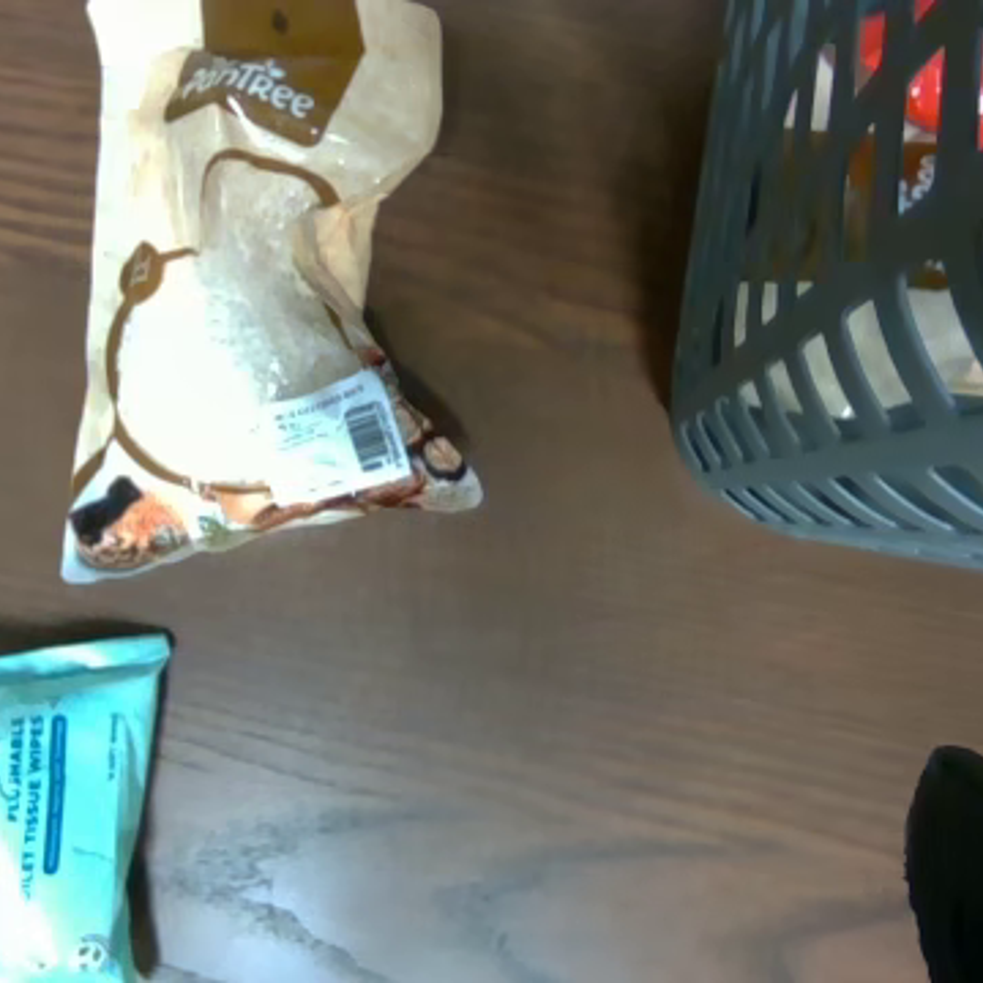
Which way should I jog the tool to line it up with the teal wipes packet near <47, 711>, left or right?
Left

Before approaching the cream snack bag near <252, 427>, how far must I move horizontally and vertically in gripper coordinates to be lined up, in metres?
0.055 m left / 0.046 m down

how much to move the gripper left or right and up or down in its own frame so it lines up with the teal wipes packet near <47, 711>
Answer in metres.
0.120 m left / 0.123 m down

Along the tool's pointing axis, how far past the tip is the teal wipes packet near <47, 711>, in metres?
0.162 m

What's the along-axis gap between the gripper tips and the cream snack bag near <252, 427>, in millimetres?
223 mm

